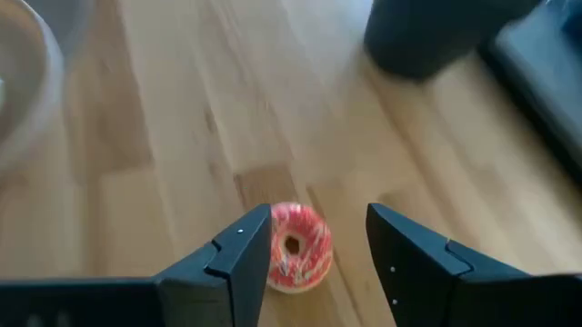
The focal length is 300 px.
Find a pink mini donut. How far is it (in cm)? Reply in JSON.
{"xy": [302, 251], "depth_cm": 16.5}
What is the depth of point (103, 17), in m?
0.226
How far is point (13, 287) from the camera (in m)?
0.035
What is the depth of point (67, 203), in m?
0.166
